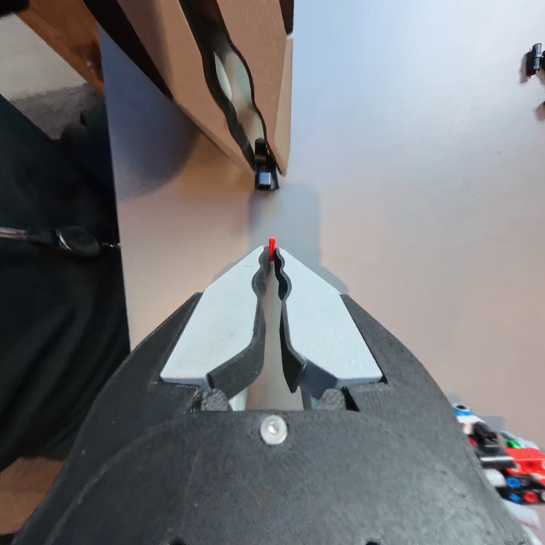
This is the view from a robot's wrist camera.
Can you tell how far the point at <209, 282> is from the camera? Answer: 163 mm
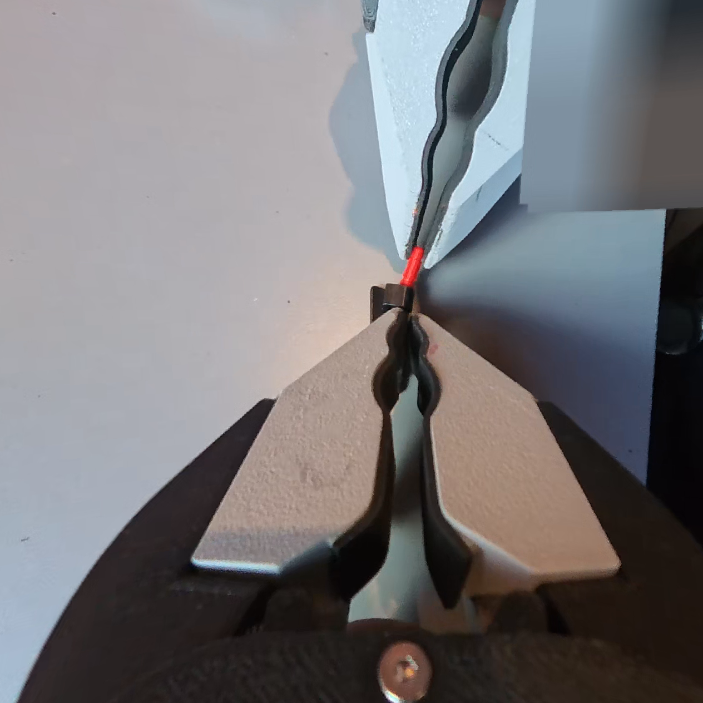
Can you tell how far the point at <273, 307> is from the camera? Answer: 156 mm
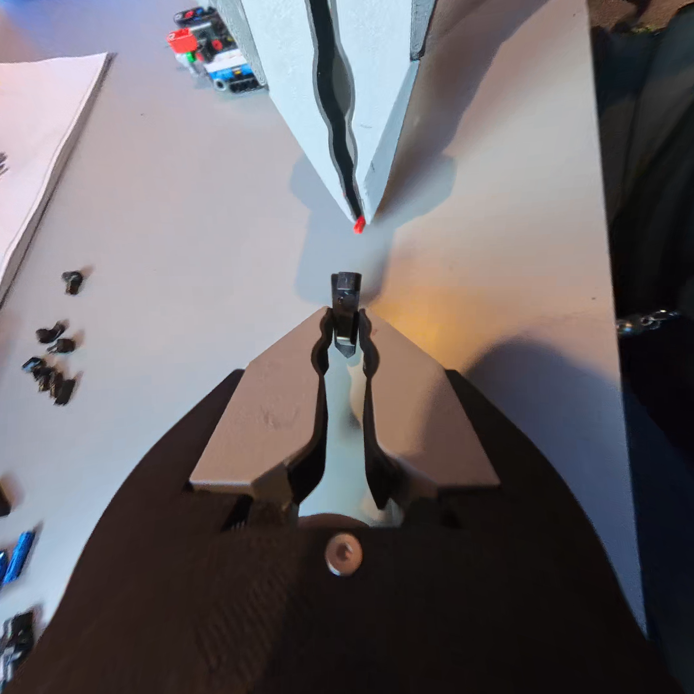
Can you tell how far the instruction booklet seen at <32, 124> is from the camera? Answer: 253 mm
